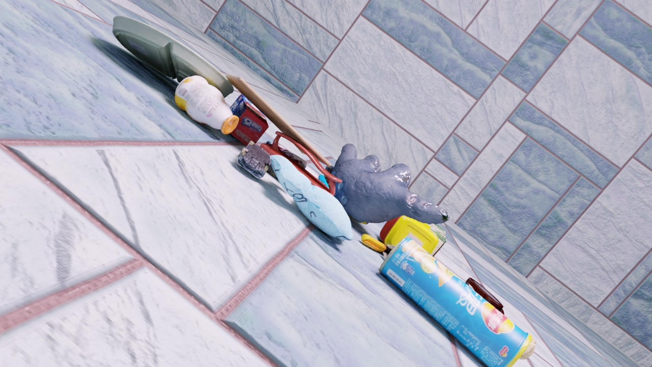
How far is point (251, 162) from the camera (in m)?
0.700
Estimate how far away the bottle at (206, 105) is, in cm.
75.2
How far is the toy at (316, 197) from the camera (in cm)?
68.8
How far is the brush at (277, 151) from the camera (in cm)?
78.7
